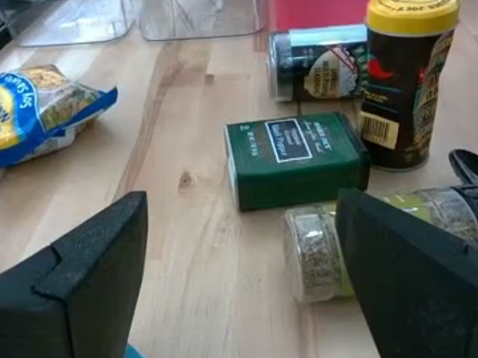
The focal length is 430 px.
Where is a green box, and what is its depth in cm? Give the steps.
Location: (298, 155)
Edges: (229, 168), (367, 152)
Apparent span = √((367 − 229)² + (168 − 152)²) = 139 px
Real span ≈ 8.3 cm
Depth = focal length × real span / apparent span = 430 × 8.3 / 139 = 25.7 cm
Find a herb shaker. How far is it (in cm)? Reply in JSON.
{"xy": [468, 209], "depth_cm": 19.6}
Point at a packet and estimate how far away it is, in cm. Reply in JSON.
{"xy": [17, 113], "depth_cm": 33.1}
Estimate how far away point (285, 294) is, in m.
0.220
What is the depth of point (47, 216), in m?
0.287
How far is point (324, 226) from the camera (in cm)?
19.6
